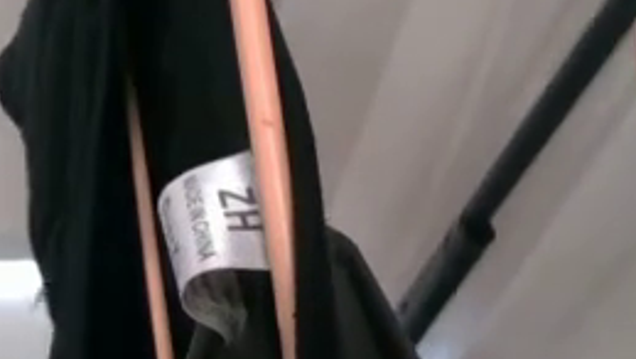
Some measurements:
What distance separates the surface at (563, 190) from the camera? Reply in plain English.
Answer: The surface at (563, 190) sits about 106.6 cm away.
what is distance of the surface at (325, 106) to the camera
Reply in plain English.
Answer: I'd say 103.7 cm.
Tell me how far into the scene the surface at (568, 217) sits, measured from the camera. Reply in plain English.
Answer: Estimated at 108.7 cm.
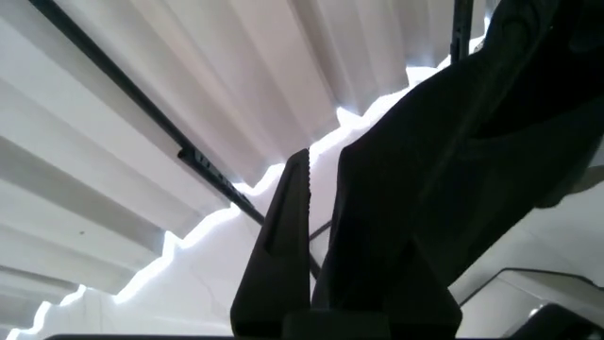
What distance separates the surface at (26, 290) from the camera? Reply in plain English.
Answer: The surface at (26, 290) sits about 127.0 cm away.
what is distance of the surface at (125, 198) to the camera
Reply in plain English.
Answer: I'd say 105.4 cm.
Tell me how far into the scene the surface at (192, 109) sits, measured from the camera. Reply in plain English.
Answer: Estimated at 100.3 cm.
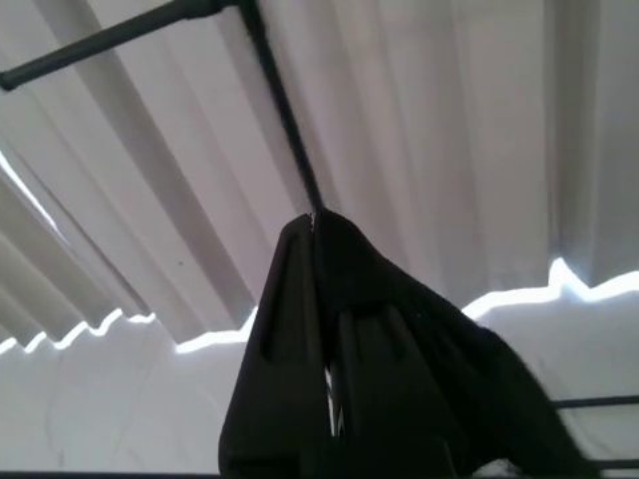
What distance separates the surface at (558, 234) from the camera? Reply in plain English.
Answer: The surface at (558, 234) sits about 120.8 cm away.
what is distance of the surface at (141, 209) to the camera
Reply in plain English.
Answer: I'd say 113.6 cm.
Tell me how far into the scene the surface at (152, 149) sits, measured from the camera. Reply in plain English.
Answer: Estimated at 104.1 cm.
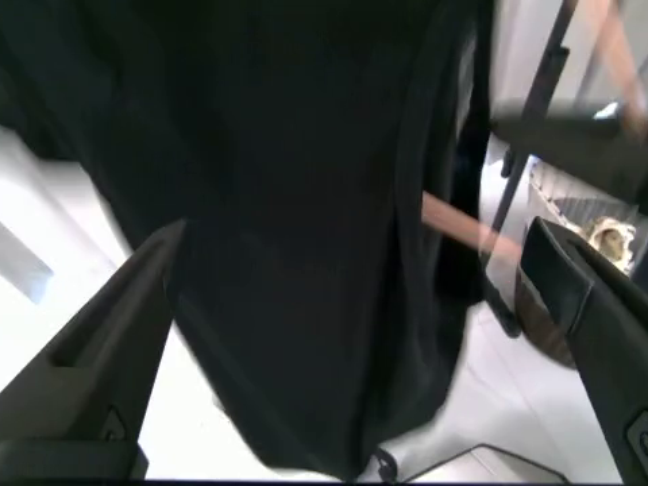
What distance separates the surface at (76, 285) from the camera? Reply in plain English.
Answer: The surface at (76, 285) sits about 127.1 cm away.
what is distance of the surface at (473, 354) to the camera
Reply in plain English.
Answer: I'd say 115.8 cm.
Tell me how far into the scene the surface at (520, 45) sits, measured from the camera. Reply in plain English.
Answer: Estimated at 116.7 cm.
